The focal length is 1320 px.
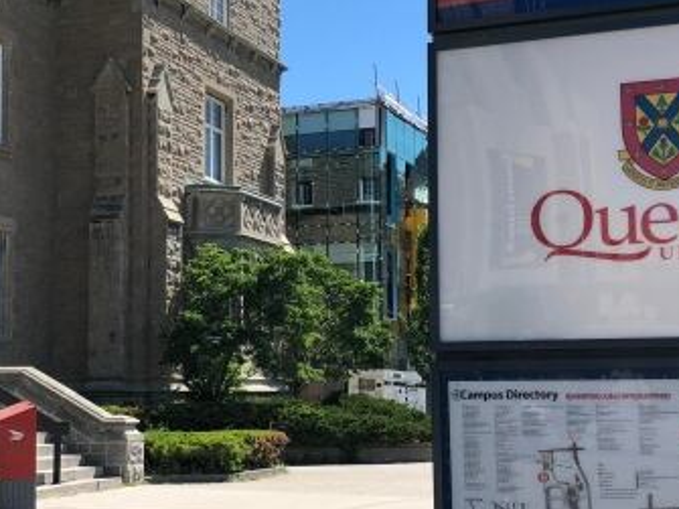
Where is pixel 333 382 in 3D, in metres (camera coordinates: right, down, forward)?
(-0.16, 2.95, 30.74)

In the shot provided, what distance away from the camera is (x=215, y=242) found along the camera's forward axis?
2860cm

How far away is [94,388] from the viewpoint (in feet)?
86.5

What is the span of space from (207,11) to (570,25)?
25.5 m

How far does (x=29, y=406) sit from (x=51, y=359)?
11.4 meters

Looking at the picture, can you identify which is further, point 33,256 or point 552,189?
point 33,256

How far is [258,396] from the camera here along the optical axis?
2925cm

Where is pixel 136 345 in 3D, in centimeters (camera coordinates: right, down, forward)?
(-414, 187, 2684)

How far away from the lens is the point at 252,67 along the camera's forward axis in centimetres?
3367

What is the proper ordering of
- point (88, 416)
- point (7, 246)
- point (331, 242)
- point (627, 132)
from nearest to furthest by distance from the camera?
point (627, 132)
point (88, 416)
point (7, 246)
point (331, 242)

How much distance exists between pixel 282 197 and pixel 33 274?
906cm

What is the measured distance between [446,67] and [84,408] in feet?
48.5

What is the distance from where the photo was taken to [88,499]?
56.8 ft

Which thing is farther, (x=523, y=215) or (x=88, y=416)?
(x=88, y=416)

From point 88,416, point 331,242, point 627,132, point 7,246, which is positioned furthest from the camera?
point 331,242

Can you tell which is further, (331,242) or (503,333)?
(331,242)

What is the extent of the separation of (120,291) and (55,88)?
4.70 metres

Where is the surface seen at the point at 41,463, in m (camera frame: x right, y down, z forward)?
(-4.31, 3.02, 18.93)

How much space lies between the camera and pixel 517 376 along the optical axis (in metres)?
6.09

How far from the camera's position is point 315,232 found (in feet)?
202

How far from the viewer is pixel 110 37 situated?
27.4 m

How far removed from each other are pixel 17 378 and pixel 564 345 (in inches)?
658

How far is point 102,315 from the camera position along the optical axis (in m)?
26.5
